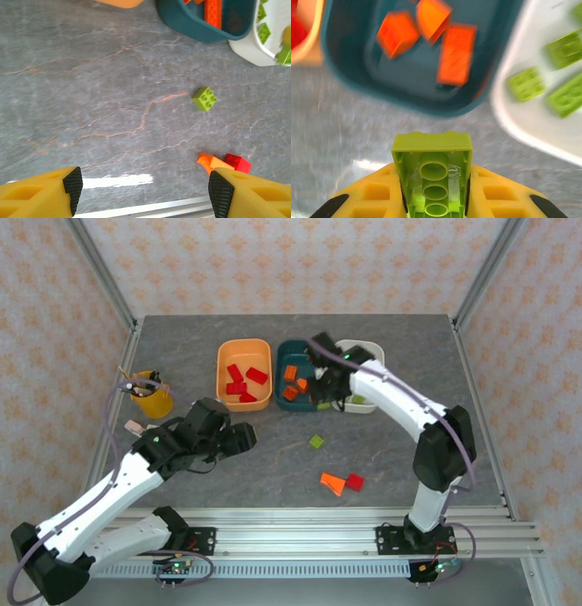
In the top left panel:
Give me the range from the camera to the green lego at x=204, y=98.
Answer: 31.1 centimetres
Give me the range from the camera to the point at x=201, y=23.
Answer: 24.2 centimetres
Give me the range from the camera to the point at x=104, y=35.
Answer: 25.2 centimetres
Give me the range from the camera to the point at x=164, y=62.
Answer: 29.7 centimetres
